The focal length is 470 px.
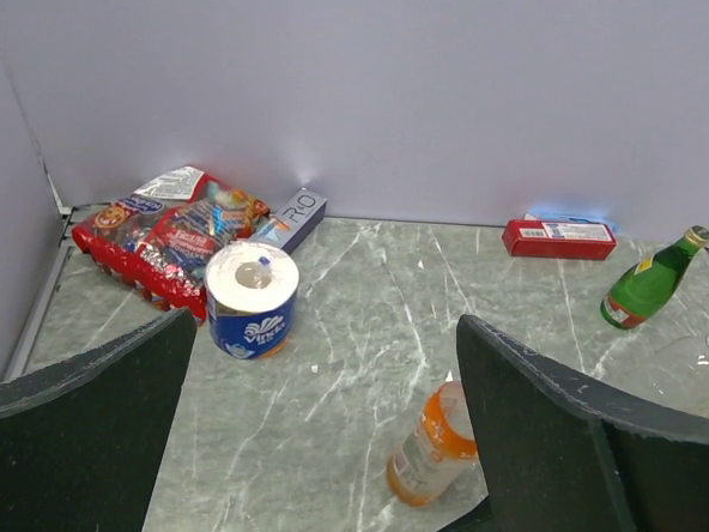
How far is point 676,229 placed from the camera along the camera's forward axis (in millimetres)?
894

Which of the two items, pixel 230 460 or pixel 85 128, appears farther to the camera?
pixel 85 128

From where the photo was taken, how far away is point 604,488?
0.07 metres

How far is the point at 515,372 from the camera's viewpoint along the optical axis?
0.11 meters

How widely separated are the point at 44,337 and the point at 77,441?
0.56m

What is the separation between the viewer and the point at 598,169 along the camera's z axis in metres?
0.77

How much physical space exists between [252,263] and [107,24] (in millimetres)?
313

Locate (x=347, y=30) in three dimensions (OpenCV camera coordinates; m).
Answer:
(-0.008, -0.283, 0.560)

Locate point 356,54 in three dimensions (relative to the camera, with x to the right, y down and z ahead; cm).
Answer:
(0.2, -26.4, 58.4)

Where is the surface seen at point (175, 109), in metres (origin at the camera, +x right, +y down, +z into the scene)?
(-0.236, -0.206, 0.609)

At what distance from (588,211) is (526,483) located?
84.6cm

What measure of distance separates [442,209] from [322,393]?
394mm

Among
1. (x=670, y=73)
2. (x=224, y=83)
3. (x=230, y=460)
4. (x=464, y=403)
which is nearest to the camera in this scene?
(x=464, y=403)

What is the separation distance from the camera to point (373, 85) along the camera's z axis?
61.9 cm

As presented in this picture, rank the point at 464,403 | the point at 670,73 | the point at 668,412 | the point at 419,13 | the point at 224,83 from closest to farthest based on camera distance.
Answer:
the point at 668,412
the point at 464,403
the point at 419,13
the point at 224,83
the point at 670,73

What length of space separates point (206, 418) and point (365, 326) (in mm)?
237

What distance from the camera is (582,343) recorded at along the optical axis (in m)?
0.70

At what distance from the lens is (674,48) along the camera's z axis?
620 millimetres

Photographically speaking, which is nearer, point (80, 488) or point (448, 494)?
point (80, 488)

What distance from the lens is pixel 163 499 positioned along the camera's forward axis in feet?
1.50

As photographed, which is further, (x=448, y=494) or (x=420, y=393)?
(x=420, y=393)

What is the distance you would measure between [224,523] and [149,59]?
52.4 centimetres

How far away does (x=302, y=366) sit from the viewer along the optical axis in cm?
58.5
